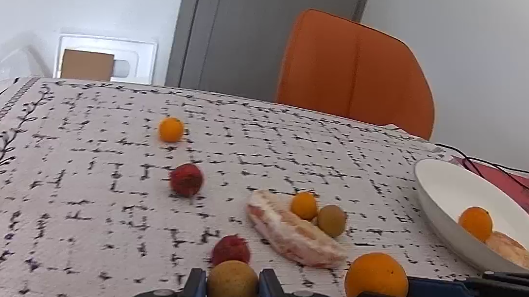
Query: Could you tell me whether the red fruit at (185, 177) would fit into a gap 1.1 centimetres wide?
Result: No.
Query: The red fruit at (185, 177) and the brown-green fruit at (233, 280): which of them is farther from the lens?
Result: The red fruit.
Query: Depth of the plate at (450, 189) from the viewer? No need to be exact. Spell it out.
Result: Forty centimetres.
